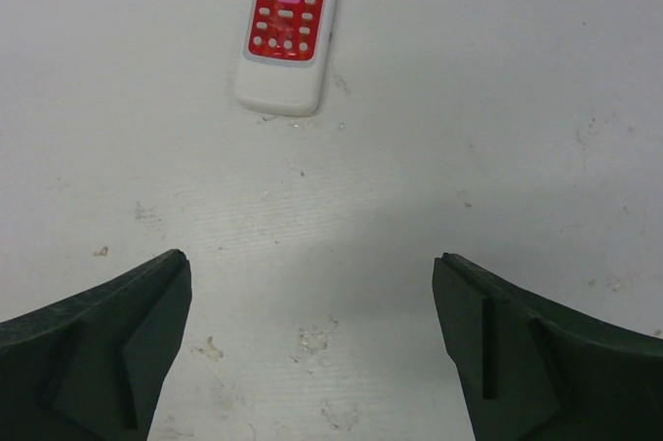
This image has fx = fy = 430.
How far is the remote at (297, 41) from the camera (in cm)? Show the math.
Actual span ~ 5.1 cm
Edges: (246, 33), (327, 47)
Span in pixels = sqrt((327 - 246)**2 + (47 - 33)**2) = 82 px
Distance from the camera = focal length * actual span / span in pixels = 430 * 5.1 / 82 = 26.7 cm
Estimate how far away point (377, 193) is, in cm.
26.6
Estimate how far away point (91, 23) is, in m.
0.289
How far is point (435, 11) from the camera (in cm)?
26.8
